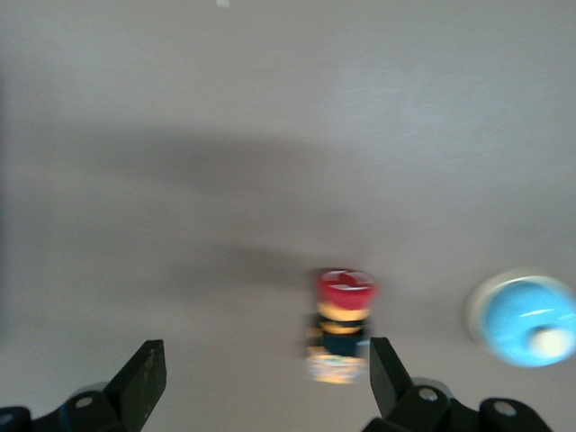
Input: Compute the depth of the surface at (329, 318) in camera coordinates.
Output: roughly 23.6 centimeters
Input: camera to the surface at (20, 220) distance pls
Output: roughly 27.2 centimeters
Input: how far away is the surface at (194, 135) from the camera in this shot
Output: roughly 24.5 centimeters
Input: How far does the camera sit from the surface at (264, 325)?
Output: roughly 27.4 centimeters
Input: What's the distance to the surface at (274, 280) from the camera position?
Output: roughly 26.5 centimeters
